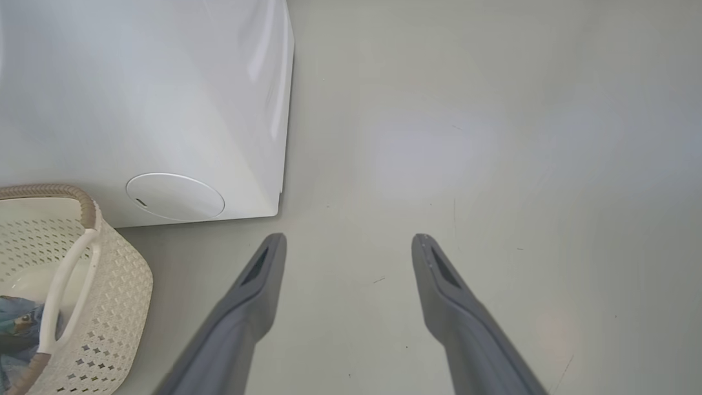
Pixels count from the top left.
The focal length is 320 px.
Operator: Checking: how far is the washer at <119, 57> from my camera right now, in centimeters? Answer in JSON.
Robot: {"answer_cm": 20.2}
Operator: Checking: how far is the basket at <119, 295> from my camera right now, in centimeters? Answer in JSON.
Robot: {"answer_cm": 30.8}
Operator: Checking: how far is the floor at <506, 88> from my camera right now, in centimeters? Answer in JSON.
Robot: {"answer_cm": 53.1}
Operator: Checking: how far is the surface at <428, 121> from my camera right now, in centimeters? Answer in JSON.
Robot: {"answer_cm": 50.3}
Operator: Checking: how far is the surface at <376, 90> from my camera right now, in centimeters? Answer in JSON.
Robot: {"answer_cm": 55.1}
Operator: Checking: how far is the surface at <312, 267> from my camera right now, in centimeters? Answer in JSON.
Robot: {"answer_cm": 38.7}
